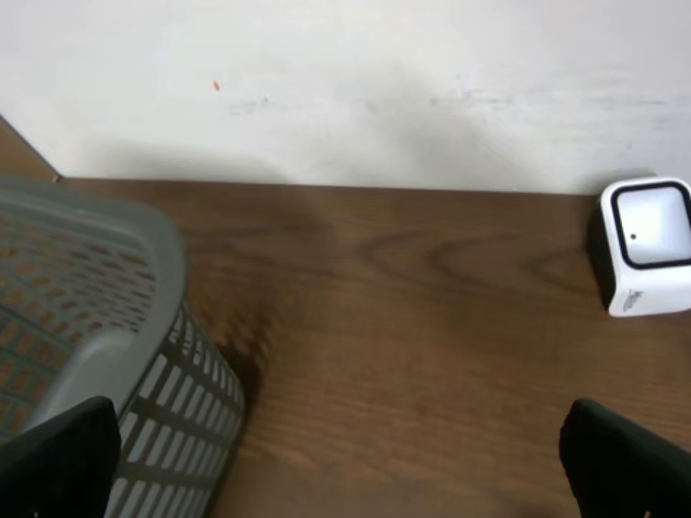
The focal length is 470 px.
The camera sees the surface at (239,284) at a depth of twenty-three inches.
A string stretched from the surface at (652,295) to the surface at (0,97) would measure thirty-two inches.
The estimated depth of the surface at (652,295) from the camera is eighteen inches.
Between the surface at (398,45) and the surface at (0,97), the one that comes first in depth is the surface at (398,45).
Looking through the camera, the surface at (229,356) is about twenty-one inches away.
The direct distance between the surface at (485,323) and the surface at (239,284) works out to twelve inches.
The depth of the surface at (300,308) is twenty-two inches.
